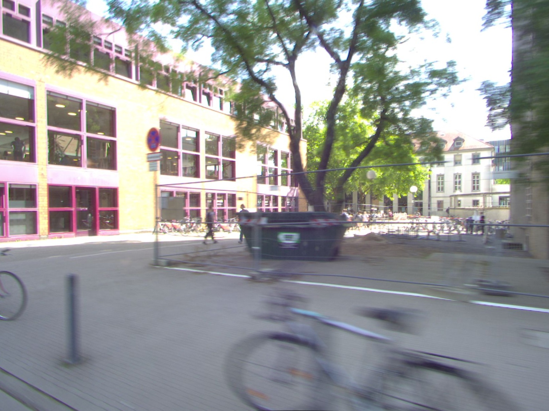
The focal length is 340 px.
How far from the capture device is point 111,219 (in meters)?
23.9

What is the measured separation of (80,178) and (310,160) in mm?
30201

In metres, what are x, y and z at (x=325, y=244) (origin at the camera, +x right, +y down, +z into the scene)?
(0.89, 0.65, 5.84)

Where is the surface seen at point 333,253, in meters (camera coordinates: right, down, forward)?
(1.52, 1.17, 8.50)

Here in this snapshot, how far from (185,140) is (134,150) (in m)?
9.26

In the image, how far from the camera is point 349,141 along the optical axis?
733 inches

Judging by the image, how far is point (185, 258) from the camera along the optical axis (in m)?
9.17

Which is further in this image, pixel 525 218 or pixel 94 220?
pixel 94 220

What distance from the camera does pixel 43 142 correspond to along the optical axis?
1769cm

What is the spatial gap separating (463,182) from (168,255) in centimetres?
6311

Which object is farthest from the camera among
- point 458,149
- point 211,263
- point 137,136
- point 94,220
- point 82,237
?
point 458,149

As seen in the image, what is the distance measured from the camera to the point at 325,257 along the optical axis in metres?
5.85

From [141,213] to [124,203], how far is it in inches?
52.4

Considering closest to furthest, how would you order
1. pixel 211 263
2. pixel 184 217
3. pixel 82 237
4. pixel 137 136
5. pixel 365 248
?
pixel 211 263, pixel 184 217, pixel 365 248, pixel 82 237, pixel 137 136

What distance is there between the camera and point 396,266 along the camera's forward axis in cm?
755

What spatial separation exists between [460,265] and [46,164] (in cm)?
1905

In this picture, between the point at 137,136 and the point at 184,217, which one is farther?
the point at 137,136

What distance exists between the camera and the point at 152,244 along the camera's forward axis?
48.8 ft

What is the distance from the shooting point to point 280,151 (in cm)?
3550

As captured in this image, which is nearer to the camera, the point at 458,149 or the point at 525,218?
the point at 525,218

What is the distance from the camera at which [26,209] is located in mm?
17056

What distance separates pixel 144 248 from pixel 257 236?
8.02 metres

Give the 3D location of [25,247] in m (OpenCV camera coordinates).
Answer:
(-9.69, 1.60, 13.73)
